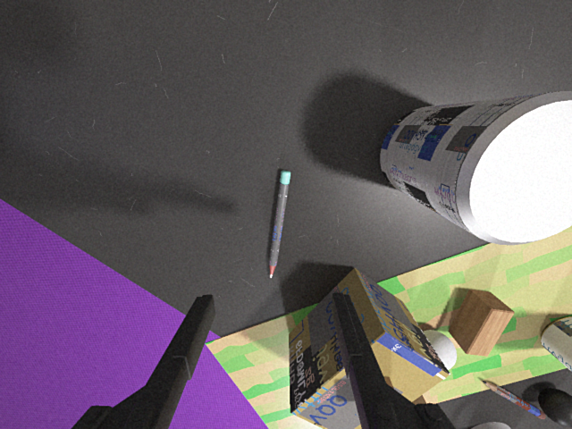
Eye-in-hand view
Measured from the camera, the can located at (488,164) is 11.0 centimeters away.
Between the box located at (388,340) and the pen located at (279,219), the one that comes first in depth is the box.
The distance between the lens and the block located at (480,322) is 24.6 centimeters.
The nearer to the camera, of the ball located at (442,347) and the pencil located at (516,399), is the ball.
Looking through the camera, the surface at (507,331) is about 28.7 centimeters away.
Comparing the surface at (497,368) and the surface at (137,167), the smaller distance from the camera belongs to the surface at (137,167).
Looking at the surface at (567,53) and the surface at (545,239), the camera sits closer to the surface at (567,53).
